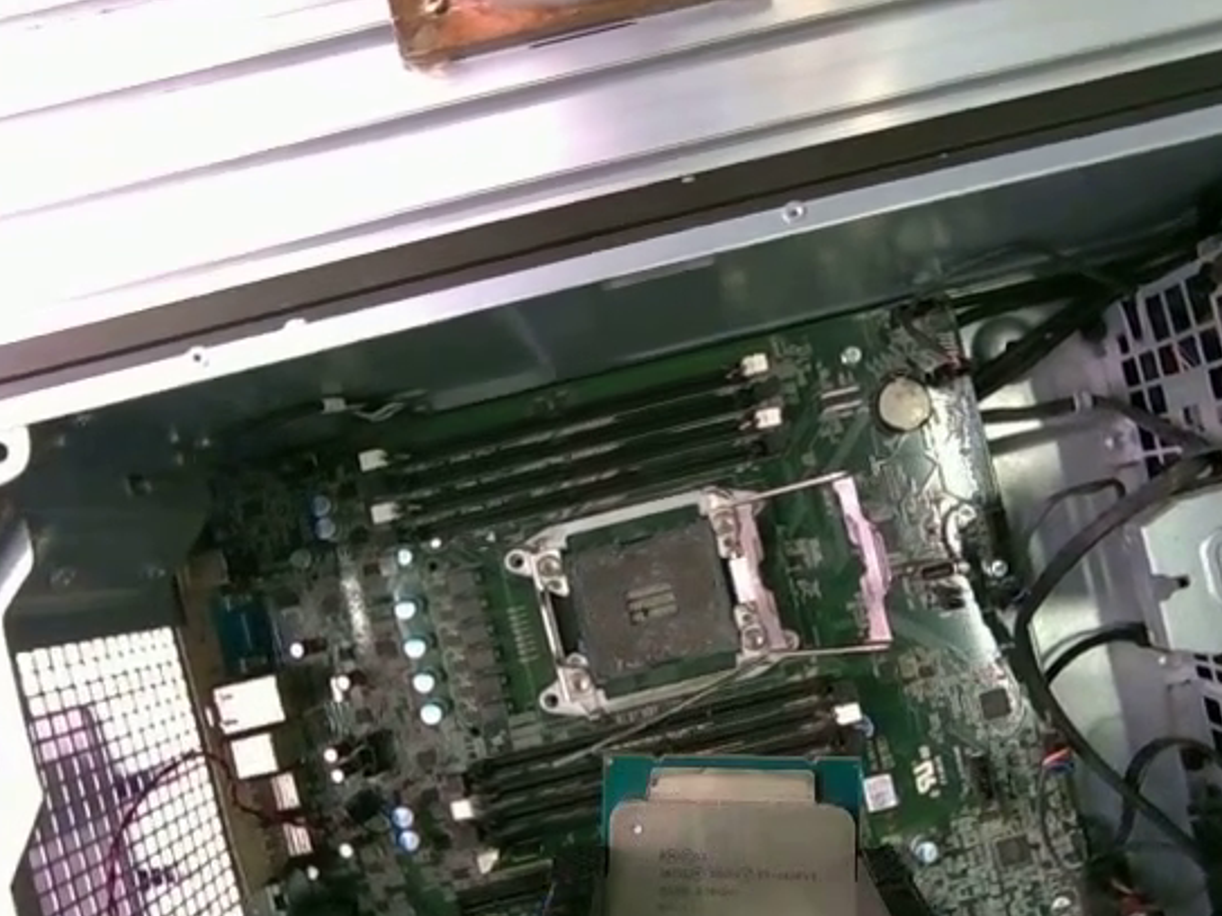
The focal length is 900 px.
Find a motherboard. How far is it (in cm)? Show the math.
Pixel: (723, 550)
Edge pixels: (300, 784), (994, 642)
Apparent size = sqrt((994 - 300)^2 + (784 - 642)^2) = 708 px
True size: about 27.5 cm
Distance from the camera = focal length * true size / apparent size = 900 * 27.5 / 708 = 35.0 cm
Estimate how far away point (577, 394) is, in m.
0.347
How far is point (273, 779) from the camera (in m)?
0.329
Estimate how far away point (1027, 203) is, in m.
0.238
